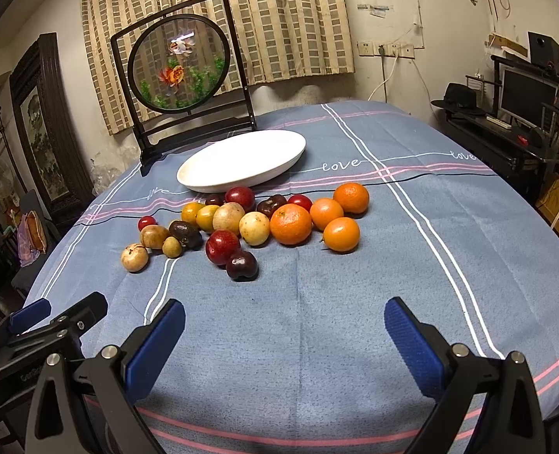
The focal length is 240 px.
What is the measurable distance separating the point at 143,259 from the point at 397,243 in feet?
1.03

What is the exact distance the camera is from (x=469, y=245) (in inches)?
7.89

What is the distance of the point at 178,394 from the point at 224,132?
2.101ft

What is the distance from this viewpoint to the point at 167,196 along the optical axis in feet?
1.42

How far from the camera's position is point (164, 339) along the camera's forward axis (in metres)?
0.08

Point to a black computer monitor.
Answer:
[527, 95]

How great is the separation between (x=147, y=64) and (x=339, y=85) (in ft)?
3.18

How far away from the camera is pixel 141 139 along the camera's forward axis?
0.60 meters

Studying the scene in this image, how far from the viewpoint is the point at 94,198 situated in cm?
125.4

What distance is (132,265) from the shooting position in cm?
27.1

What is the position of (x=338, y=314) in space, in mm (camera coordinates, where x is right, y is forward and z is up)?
(50, 188, -73)

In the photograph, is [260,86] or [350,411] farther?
[260,86]

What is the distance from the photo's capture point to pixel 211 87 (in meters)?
0.56

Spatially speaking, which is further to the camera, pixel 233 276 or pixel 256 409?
pixel 233 276

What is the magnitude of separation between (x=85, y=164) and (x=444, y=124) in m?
2.37

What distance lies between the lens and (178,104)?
571 mm

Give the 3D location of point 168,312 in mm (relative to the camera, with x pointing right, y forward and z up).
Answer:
(-49, 93, -37)

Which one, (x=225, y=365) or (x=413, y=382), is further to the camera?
(x=225, y=365)
